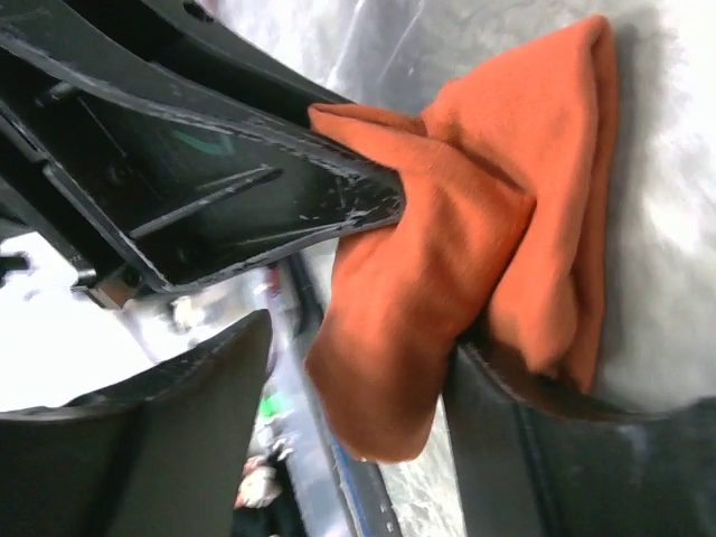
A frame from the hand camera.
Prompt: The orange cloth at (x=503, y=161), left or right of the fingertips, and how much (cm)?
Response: About 3.5 centimeters to the right.

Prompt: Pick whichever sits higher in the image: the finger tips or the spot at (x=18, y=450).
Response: In the image, the finger tips appear higher than the spot at (x=18, y=450).

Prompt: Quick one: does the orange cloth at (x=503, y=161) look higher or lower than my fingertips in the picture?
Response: In the picture, the orange cloth at (x=503, y=161) appears higher than the fingertips.

